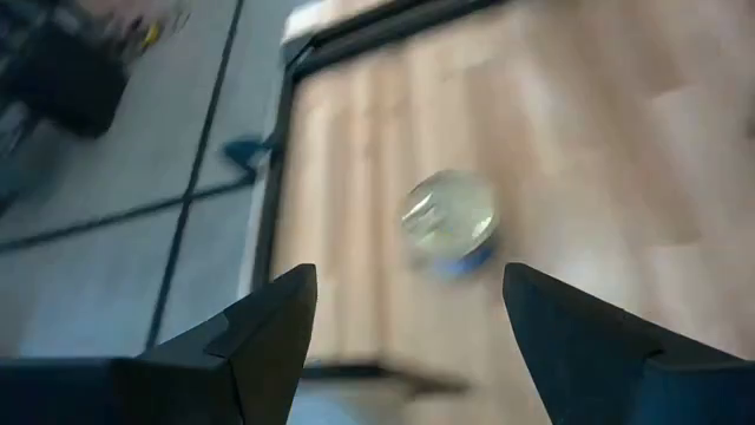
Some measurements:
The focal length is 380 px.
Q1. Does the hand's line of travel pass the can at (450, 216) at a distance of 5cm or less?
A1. no

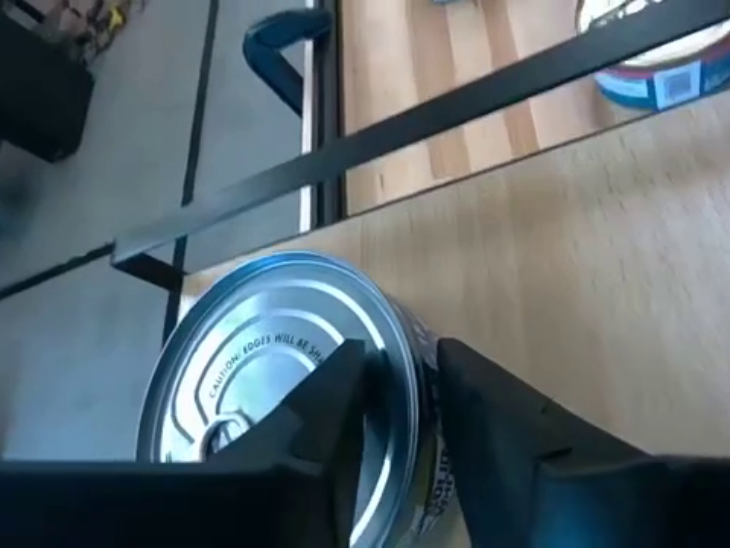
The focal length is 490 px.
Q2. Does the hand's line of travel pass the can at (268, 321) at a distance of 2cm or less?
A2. no

